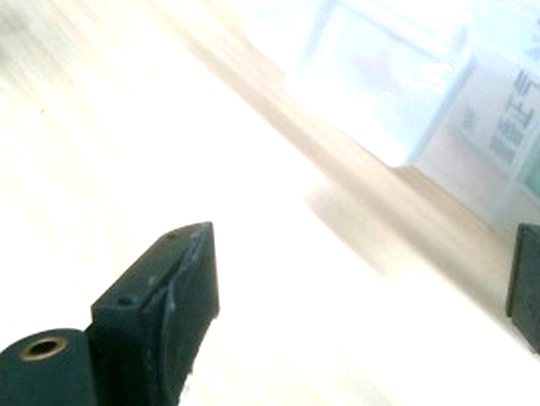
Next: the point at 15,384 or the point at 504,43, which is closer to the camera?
point at 15,384
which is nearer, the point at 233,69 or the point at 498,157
point at 498,157
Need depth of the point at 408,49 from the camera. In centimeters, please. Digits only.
14.7
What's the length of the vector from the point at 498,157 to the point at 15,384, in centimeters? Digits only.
16.6
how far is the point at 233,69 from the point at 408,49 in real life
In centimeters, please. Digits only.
15.1
